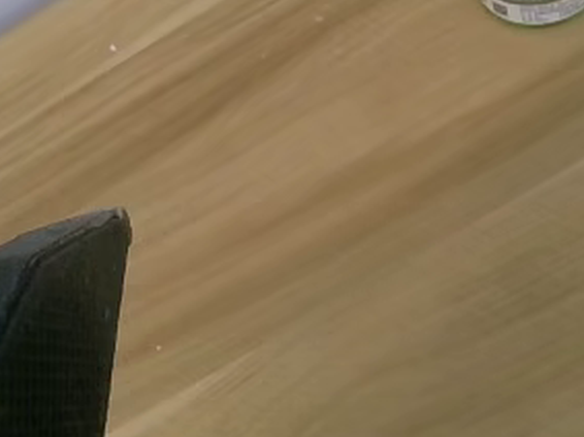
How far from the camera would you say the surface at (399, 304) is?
0.233 metres

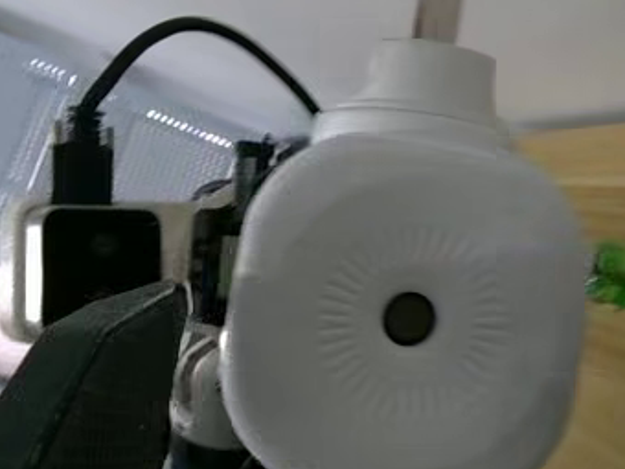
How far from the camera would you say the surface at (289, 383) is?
0.108 metres

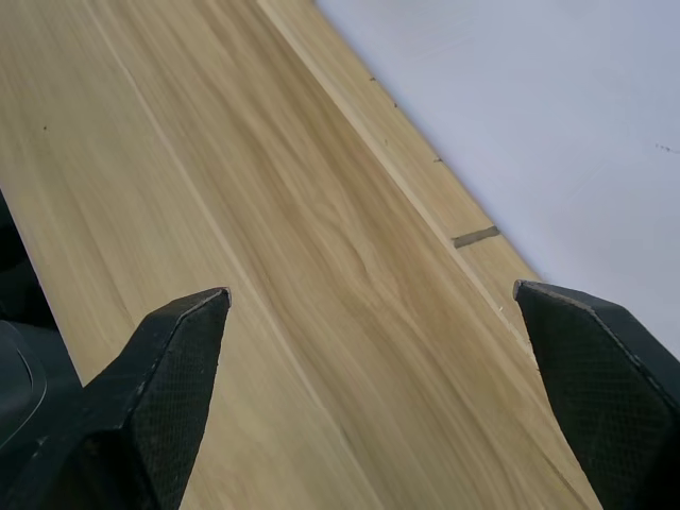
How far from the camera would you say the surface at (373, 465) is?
0.202 metres

